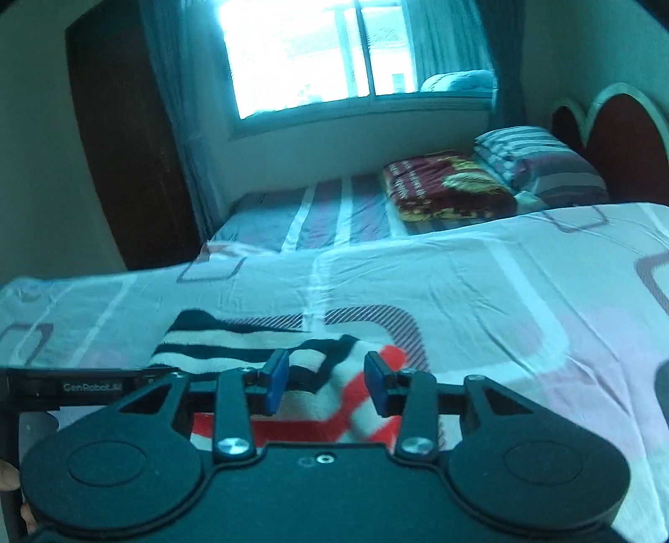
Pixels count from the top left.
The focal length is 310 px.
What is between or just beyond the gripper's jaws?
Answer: A striped cloth in black, white and red lies there on the bed.
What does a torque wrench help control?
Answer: How tightly a bolt is turned
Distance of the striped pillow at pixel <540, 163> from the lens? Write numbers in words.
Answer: ninety-nine centimetres
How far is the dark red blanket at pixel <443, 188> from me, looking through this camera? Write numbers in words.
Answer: one hundred ten centimetres
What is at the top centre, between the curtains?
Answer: A bright window
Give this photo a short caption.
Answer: Gripper over a bed in a bedroom
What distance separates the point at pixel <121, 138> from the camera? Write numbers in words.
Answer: one hundred sixty-four centimetres
